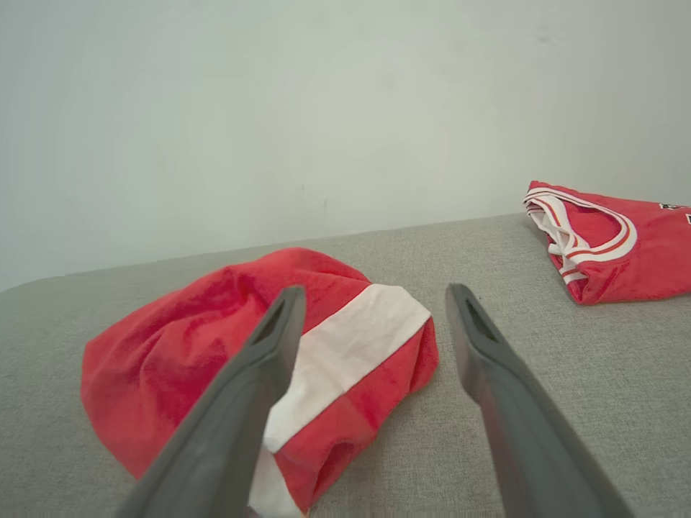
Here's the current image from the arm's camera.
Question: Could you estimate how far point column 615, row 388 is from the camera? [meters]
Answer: It's about 0.191 meters away.

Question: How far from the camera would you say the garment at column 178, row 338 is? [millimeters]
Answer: The camera is 178 millimeters from the garment at column 178, row 338.

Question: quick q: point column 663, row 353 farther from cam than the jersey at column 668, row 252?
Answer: Nope

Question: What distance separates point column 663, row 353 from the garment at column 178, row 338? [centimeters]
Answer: They're about 29.4 centimeters apart.

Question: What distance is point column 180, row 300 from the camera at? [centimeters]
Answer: 19.3 centimeters, roughly.

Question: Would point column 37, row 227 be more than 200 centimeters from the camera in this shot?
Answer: Nope

